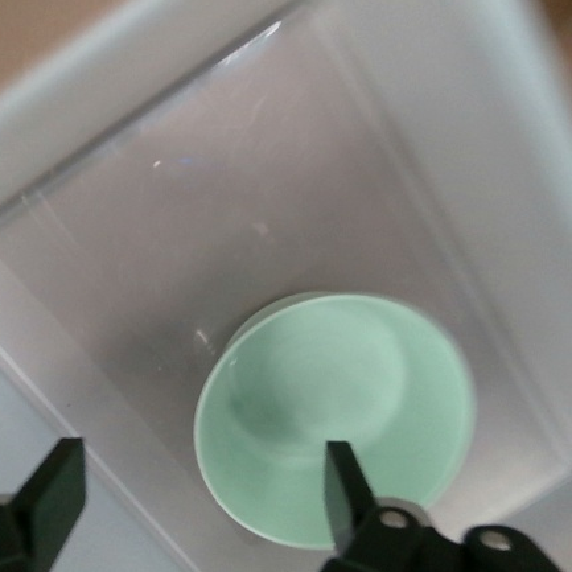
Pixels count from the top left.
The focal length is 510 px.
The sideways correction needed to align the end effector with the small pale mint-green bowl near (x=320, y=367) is 5.2 centimetres to the right.
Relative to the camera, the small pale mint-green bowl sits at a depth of 26.0 centimetres.
